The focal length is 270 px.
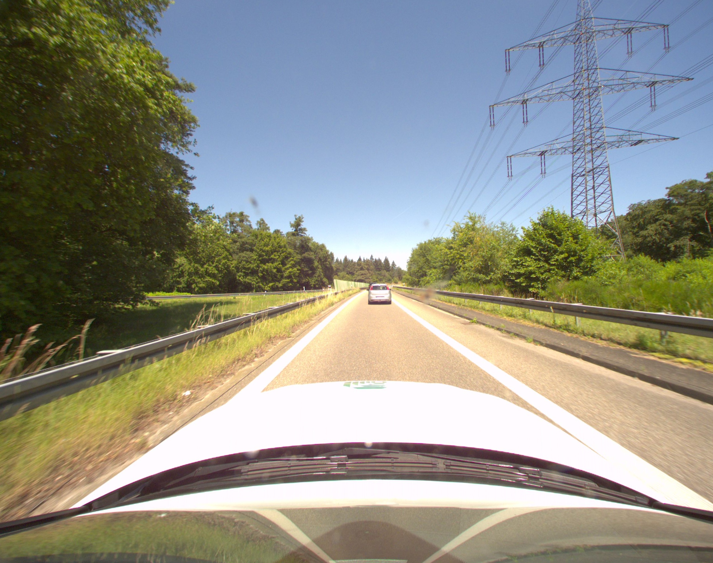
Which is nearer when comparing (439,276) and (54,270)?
(54,270)

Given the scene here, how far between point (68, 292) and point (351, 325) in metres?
7.36

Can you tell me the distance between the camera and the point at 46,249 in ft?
19.6

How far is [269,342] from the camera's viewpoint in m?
6.67

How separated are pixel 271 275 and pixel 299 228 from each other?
15.8 metres

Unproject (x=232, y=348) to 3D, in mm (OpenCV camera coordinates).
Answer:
(-2469, 1311, 5124)

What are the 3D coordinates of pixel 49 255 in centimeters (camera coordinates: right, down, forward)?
(-721, -55, 615)

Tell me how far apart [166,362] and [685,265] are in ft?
131

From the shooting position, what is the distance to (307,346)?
6.63m

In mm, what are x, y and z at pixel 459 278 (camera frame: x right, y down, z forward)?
(11668, -227, 31794)

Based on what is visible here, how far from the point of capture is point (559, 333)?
6780 millimetres

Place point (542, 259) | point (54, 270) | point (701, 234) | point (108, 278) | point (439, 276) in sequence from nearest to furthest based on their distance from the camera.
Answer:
point (54, 270), point (108, 278), point (542, 259), point (439, 276), point (701, 234)

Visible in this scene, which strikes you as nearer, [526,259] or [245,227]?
[526,259]

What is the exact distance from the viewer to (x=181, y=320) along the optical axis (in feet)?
51.8

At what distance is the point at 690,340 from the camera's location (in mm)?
4799

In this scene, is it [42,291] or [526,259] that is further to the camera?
[526,259]

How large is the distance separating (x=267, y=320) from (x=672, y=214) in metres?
76.4

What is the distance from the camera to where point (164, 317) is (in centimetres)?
1665

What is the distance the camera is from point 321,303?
15728 mm

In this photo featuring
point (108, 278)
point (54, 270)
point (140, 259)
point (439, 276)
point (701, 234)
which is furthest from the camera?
point (701, 234)

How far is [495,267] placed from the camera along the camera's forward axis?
81.3 feet

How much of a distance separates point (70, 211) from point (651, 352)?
11.9 metres

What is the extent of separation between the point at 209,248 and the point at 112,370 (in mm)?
8330
